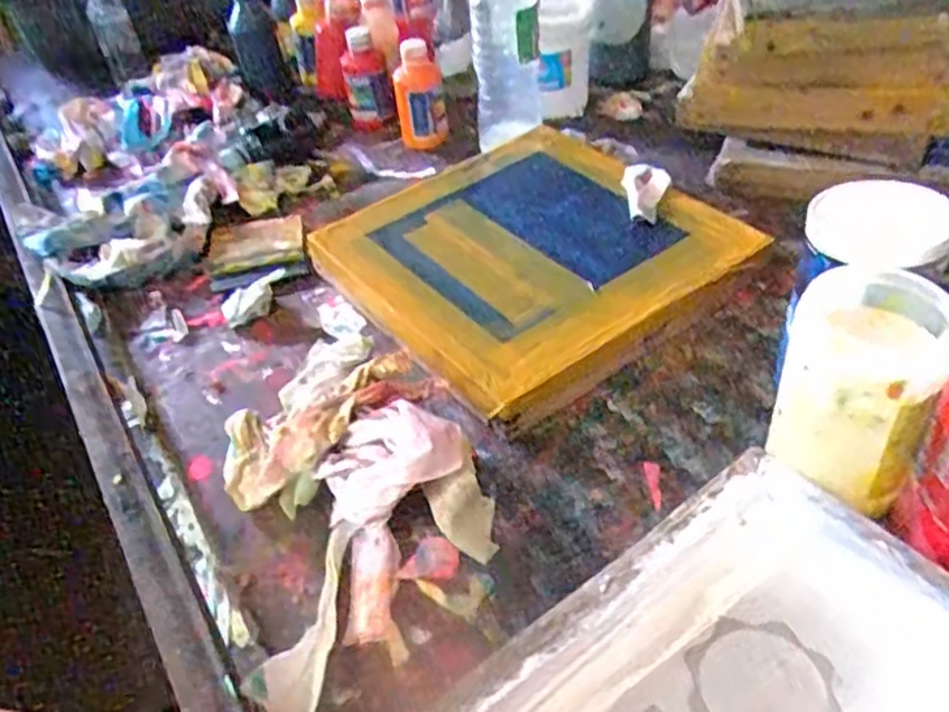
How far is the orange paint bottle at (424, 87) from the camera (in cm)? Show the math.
Edge pixels: (411, 37), (428, 150)
True size ≈ 14.8 cm
Size in pixels = √((428 − 411)² + (150 − 37)²) = 114 px
Focal length ≈ 810 px
Distance = focal length × true size / size in pixels = 810 × 14.8 / 114 = 105.2 cm
